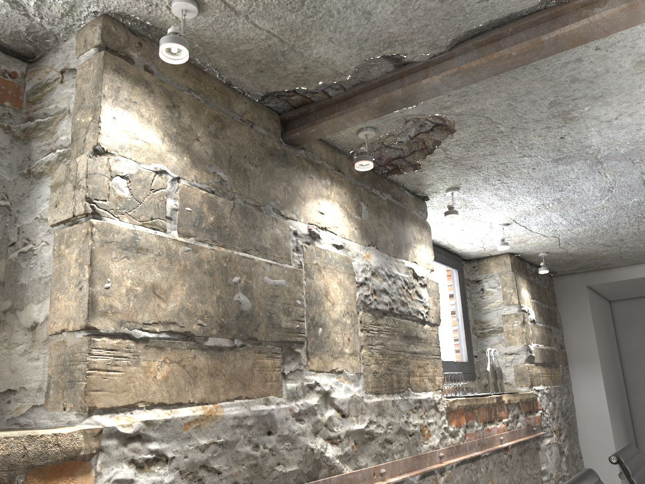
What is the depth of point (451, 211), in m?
2.944
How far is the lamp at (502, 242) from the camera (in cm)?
367.7
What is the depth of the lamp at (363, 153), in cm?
225.7
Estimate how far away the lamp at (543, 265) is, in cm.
451.0
